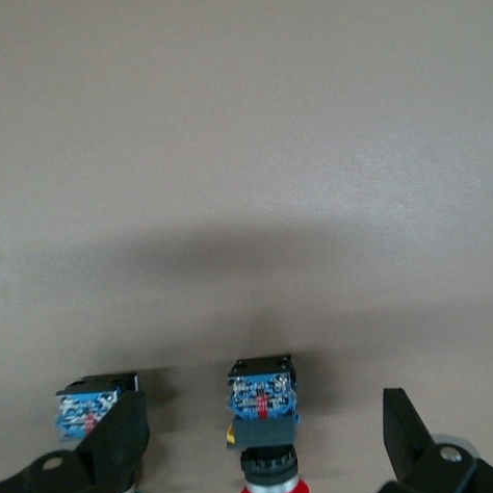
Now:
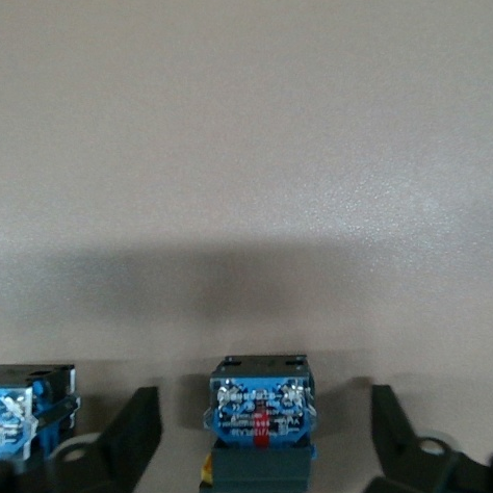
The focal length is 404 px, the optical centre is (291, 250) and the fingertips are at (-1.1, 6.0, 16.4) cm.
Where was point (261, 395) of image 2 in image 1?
[260, 386]
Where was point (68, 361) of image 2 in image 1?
[131, 369]
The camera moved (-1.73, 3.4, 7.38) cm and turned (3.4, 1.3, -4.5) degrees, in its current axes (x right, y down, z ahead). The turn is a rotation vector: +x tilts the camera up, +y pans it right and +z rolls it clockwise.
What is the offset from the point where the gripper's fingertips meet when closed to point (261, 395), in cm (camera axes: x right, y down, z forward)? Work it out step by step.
Match in image 1: (260, 386)
Lens distortion: small
Corrected for the turn = (260, 386) rotated by (-3.4, -1.3, 4.5) degrees = (238, 410)
Shift in x = 238 − 261 = -23 px
Pixels from centre = 238 − 291 = -53 px
Depth = (focal length × move right − pixels from centre × move ahead) ÷ shift = (404 × (-1.73) − (-53) × 7.38) ÷ (-23) = (-698.92 − (-391.14)) ÷ (-23) = -307.78 ÷ (-23) = 13.4 cm
Right of the camera = (x − centre x) × depth ÷ focal length = (261 − 291) × 13.4 ÷ 404 = -1.0 cm
Down from the camera = (y − centre y) × depth ÷ focal length = (395 − 250) × 13.4 ÷ 404 = 4.8 cm
From the fingertips = (right, down, depth) − fingertips = (-1.0, 4.8, 13.4) − (-1.1, 6.0, 16.4) = (0.1, -1.2, -3.0) cm
Between the fingers? maybe
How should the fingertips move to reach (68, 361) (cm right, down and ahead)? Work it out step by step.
Match in image 1: (131, 369)
Lens distortion: small
Corrected for the turn = (131, 369) rotated by (-3.4, -1.3, 4.5) degrees = (107, 383)
Shift in x = 107 − 68 = 39 px
Pixels from centre = 107 − 291 = -184 px
Depth = (focal length × move right − pixels from centre × move ahead) ÷ shift = (404 × (-1.73) − (-184) × 7.38) ÷ 39 = (-698.92 − (-1357.92)) ÷ 39 = 659 ÷ 39 = 16.9 cm
Right of the camera ≈ -9.5 cm
Down from the camera ≈ 4.7 cm
From the fingertips = (right, down, depth) − fingertips = (-9.5, 4.7, 16.9) − (-1.1, 6.0, 16.4) = (-8.4, -1.3, 0.5) cm
Between the fingers? no
